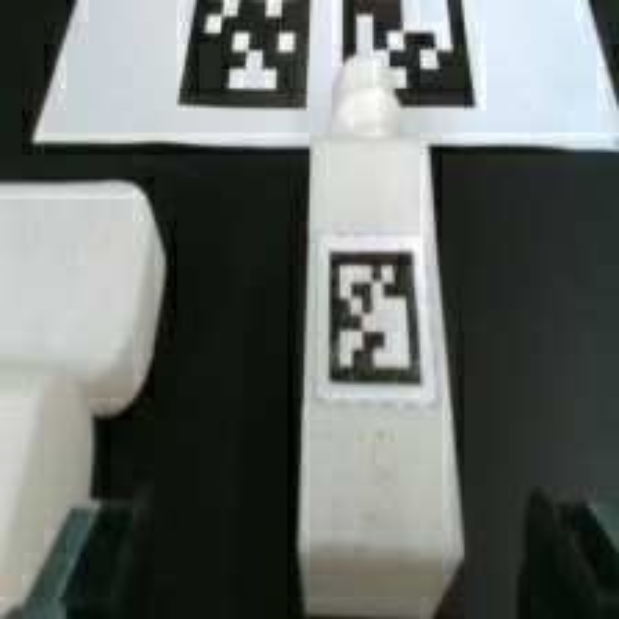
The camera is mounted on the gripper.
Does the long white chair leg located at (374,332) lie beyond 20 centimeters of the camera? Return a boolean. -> False
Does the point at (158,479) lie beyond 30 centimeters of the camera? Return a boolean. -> False
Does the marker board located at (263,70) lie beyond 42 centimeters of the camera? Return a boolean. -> False
